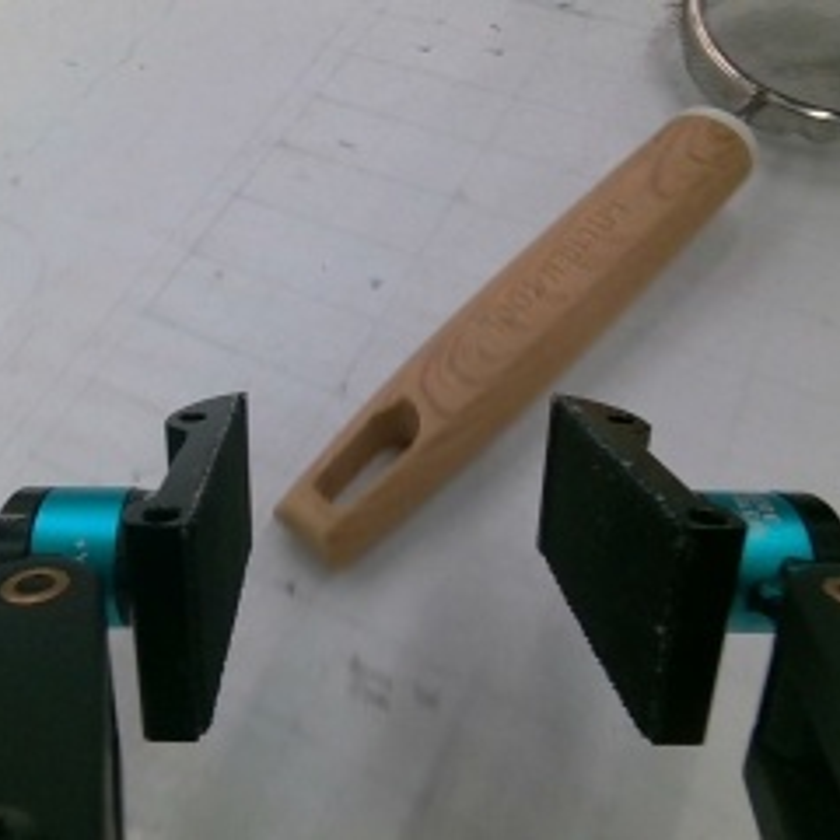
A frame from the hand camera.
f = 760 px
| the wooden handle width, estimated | 0.021 meters. |
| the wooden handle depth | 0.134 meters. |
